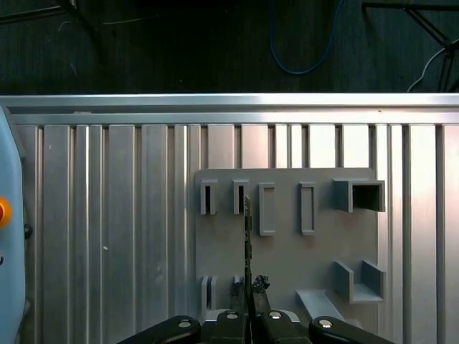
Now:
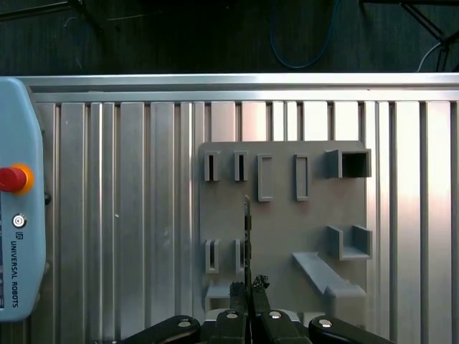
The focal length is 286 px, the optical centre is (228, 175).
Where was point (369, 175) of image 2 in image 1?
[382, 209]
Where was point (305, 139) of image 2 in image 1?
[311, 166]
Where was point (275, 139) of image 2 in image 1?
[277, 166]
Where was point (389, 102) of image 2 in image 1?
[403, 124]
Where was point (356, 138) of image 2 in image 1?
[367, 165]
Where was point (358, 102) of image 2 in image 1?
[369, 124]
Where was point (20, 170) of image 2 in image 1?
out of view
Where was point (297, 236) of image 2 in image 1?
[302, 272]
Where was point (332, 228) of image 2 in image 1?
[341, 267]
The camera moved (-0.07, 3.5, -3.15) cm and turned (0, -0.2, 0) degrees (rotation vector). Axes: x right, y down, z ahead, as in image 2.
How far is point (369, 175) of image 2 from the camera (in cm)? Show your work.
Same point in image 1: (382, 209)
Lens distortion: small
With the camera's turn undone = (382, 209) rotated by (0, 0.2, 0) degrees = (383, 209)
Shift in y = 209 - 175 = 34 px
Pixels from centre = 209 - 175 = 34 px
Depth = (focal length * move down - pixels from centre * move ahead) / shift = (286 * 3.5 - 34 * (-3.15)) / 34 = (1001 - (-107.1)) / 34 = 1108.1 / 34 = 32.6 cm
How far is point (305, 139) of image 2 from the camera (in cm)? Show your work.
Same point in image 1: (311, 166)
Lens distortion: small
With the camera's turn undone = (311, 166) rotated by (0, 0.2, 0) degrees = (312, 166)
Shift in y = 166 - 139 = 27 px
Pixels from centre = 166 - 175 = -9 px
Depth = (focal length * move down - pixels from centre * move ahead) / shift = (286 * 3.5 - (-9) * (-3.15)) / 27 = (1001 - 28.35) / 27 = 972.65 / 27 = 36.0 cm
